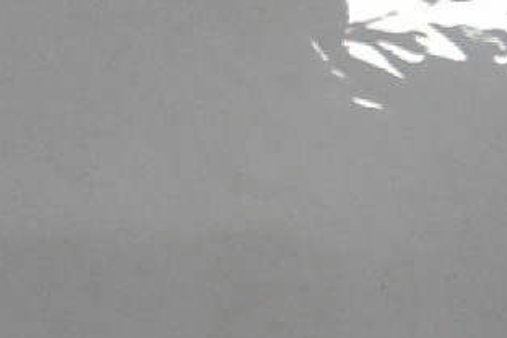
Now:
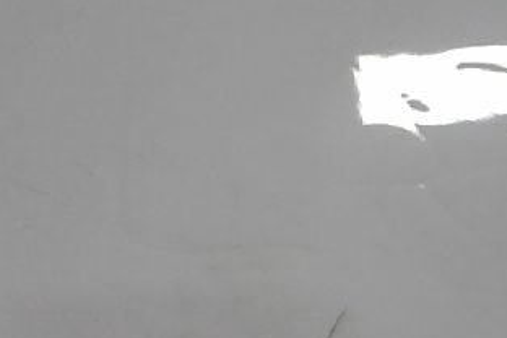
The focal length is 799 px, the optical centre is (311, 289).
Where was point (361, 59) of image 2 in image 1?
out of view
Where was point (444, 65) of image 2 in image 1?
out of view
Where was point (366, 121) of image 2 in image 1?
out of view
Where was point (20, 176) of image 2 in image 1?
out of view
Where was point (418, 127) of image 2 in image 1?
out of view
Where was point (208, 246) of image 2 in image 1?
out of view
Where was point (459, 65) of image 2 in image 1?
out of view
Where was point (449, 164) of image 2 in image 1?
out of view
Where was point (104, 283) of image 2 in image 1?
out of view
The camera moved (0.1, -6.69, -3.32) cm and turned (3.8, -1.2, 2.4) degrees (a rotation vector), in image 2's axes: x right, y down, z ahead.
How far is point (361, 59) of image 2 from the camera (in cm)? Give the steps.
Same point in image 1: out of view, so can't triangulate
Depth ≈ 20.6 cm
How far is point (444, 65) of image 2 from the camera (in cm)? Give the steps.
Same point in image 1: out of view, so can't triangulate
Depth ≈ 20.5 cm
